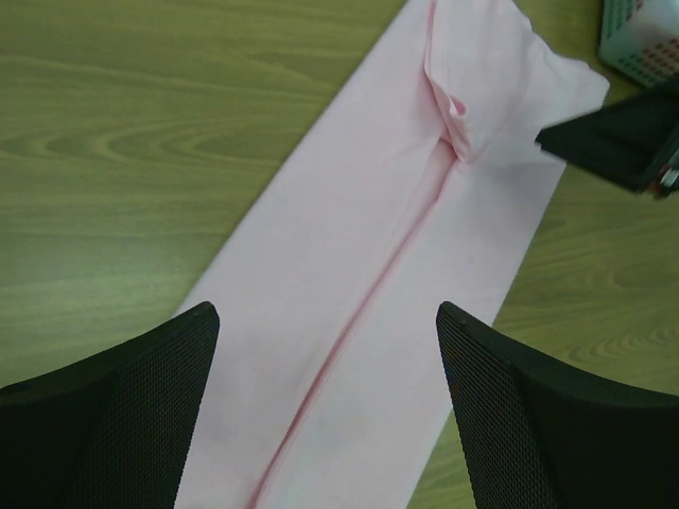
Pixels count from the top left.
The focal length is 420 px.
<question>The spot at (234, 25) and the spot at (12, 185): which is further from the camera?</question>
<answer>For the spot at (234, 25) versus the spot at (12, 185), the deeper object is the spot at (234, 25).</answer>
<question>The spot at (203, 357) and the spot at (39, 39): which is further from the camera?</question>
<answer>For the spot at (203, 357) versus the spot at (39, 39), the deeper object is the spot at (39, 39).</answer>
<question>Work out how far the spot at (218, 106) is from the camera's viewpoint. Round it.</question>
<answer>Seen from the camera, the spot at (218, 106) lies at a depth of 31 centimeters.</answer>
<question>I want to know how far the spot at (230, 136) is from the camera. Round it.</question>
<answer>The distance from the camera to the spot at (230, 136) comes out to 31 centimeters.</answer>
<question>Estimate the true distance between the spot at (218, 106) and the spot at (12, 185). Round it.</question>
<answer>The spot at (12, 185) lies at a distance from the spot at (218, 106) of about 14 centimeters.</answer>
